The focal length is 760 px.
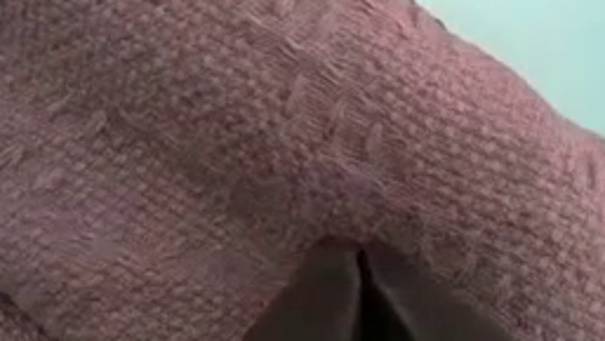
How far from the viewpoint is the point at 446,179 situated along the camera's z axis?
0.104m

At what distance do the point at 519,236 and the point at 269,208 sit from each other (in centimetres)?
3.5

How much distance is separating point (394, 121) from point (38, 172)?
0.056 metres

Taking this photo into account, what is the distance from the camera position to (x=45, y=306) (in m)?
0.117

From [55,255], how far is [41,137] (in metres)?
0.018

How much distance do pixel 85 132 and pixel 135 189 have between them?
0.012m

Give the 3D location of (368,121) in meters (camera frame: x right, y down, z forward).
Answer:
(0.009, -0.007, 0.105)

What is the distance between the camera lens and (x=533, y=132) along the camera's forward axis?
10.7cm

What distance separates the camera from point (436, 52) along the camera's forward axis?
0.110 m

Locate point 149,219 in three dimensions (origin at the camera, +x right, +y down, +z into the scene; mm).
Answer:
(-23, 7, 116)

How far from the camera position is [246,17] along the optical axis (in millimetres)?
110

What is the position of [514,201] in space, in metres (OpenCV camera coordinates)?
(0.029, 0.004, 0.104)

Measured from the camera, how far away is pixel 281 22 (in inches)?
4.30

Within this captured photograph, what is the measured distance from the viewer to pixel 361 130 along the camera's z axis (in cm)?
10.5

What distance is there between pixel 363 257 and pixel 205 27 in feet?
0.131

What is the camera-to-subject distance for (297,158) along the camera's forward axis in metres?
0.108

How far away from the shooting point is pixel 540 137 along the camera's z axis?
0.107 m
